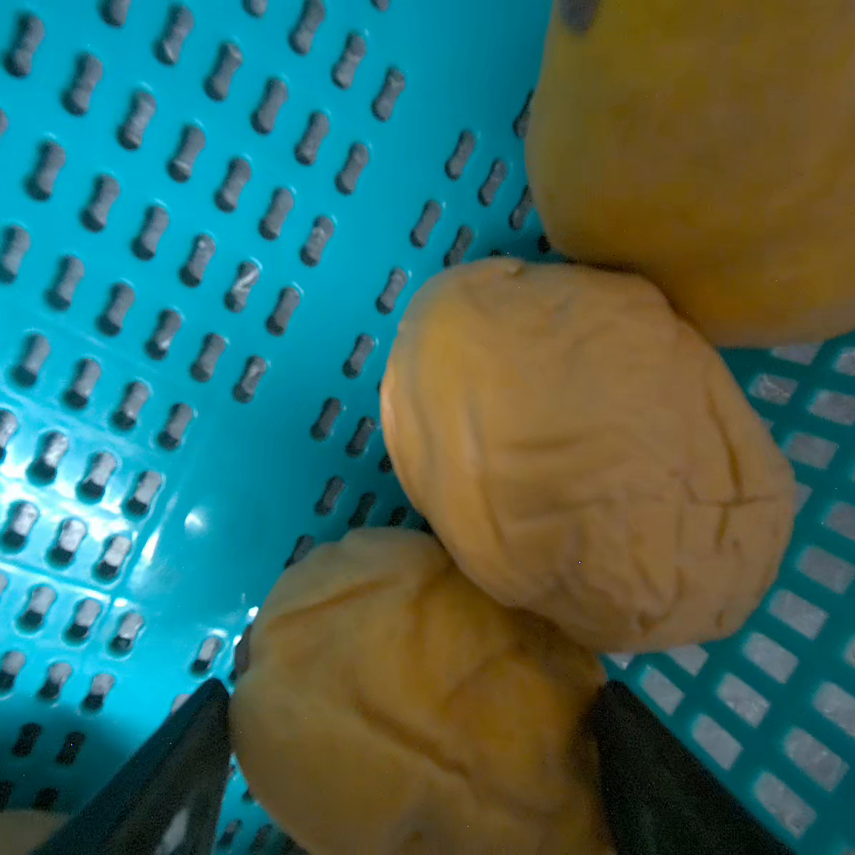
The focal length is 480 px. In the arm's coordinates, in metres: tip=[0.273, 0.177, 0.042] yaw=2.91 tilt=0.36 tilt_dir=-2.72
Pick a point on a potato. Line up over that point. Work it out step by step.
Potato: at (411, 746)
Where the gripper would land: (424, 701)
Error right in the image: about -0.007 m
Error up in the image: about 0.008 m (measured in the arm's xy plane; from this camera angle, the point appears below the landing spot)
Image right, in the arm's axes = (cos(yaw), sin(yaw)) = (cos(2.91), sin(2.91)) = (-0.973, 0.230)
Image up, in the arm's axes = (-sin(yaw), cos(yaw)) = (-0.230, -0.973)
Move = error right * image right + error up * image up = -0.007 * (-0.973, 0.230) + 0.008 * (-0.230, -0.973) = (0.005, -0.009) m
New position = tip + move = (0.273, 0.177) + (0.005, -0.009) = (0.278, 0.168) m
Distance to move = sqrt(0.005^2 + (-0.009)^2) = 0.010 m
Already lined up (within 0.02 m)? 0.010 < 0.02, so yes
